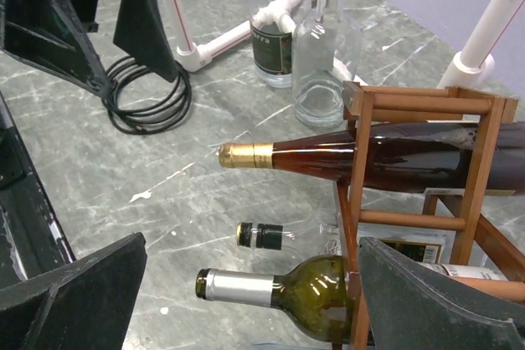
Compared with panning right, does panning the camera left carry more or less chance of the wine rack near [375, 104] blocking the middle of the view?
less
From the camera's own point of view, is the wine rack near [375, 104] toward its right or left?
right
